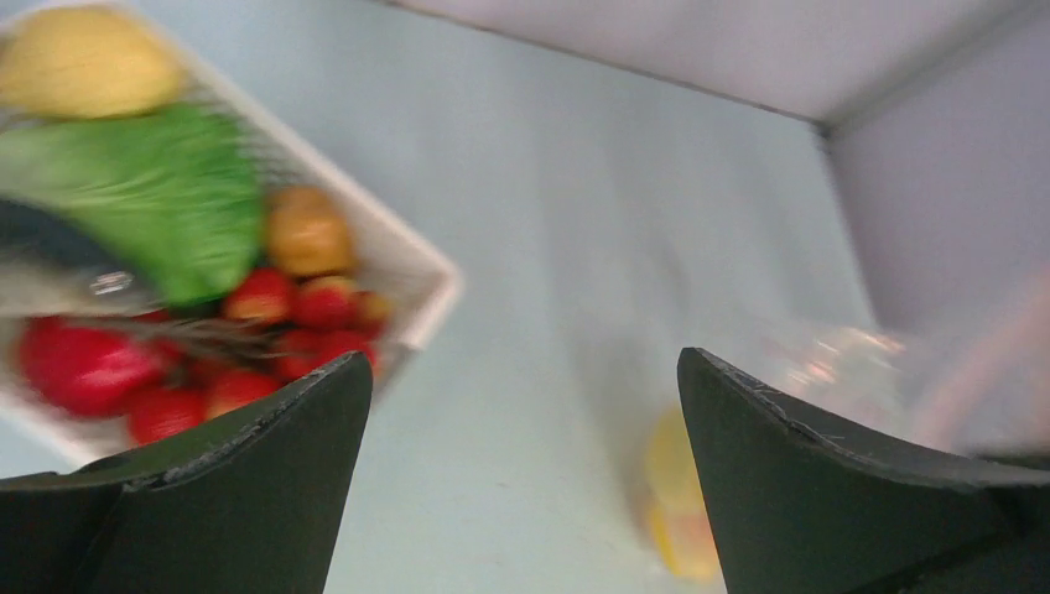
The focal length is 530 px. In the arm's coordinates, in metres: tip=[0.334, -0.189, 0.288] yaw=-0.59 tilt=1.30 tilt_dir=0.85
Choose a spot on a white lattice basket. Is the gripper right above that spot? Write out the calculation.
White lattice basket: pixel (410, 271)
Going straight down, the gripper lands at: (361, 461)
Gap right in the image ≈ 0.013 m
Gap up in the image ≈ 0.129 m
Image right, in the arm's axes = (cos(yaw), sin(yaw)) = (cos(-0.59), sin(-0.59)) = (0.831, -0.556)
Image up, in the arm's axes = (-sin(yaw), cos(yaw)) = (0.556, 0.831)
Move = gap right · image right + gap up · image up = 0.013 · (0.831, -0.556) + 0.129 · (0.556, 0.831) = (0.083, 0.100) m
Goal = tip + move = (0.334, -0.189) + (0.083, 0.100) = (0.417, -0.089) m
Length of the move = √(0.083² + 0.100²) = 0.130 m
Lined up (within 0.02 m)? 0.130 ≥ 0.02, so no
